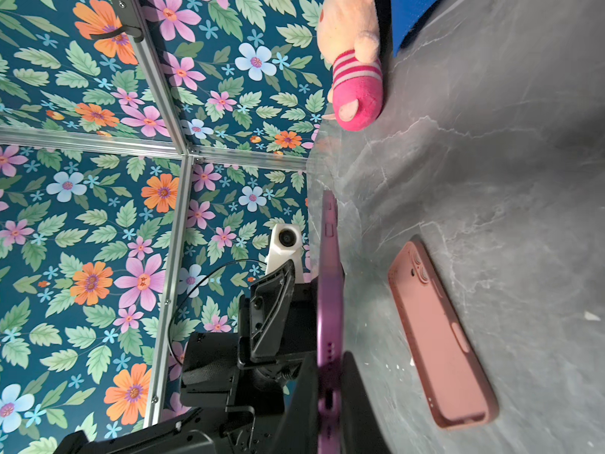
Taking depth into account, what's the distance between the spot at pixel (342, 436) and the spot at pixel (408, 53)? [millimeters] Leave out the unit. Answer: 349
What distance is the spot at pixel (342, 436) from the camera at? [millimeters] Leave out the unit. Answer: 67
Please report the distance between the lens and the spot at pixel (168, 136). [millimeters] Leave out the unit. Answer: 805
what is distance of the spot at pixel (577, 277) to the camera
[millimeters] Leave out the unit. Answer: 125
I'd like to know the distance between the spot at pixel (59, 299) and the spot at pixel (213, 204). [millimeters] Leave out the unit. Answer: 429
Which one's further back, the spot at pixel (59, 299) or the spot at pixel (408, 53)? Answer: spot at pixel (59, 299)
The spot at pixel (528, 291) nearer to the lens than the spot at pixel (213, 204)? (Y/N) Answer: Y
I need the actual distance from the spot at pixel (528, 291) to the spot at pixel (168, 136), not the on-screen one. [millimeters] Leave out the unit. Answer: 903
